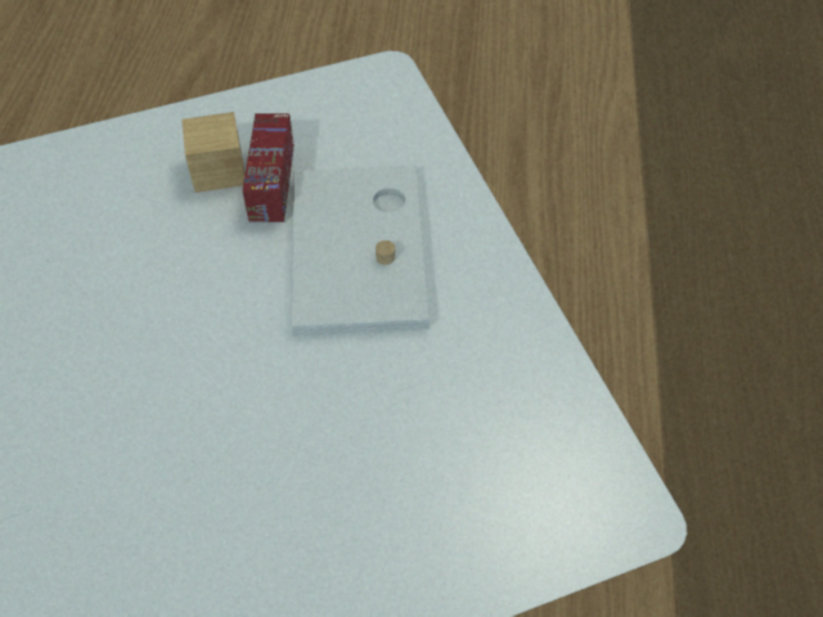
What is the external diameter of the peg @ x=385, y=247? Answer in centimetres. 1.1
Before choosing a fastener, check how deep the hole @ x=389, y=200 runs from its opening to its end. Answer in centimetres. 0.5
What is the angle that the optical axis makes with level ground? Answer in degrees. 53
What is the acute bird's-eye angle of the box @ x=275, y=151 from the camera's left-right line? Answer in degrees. 89
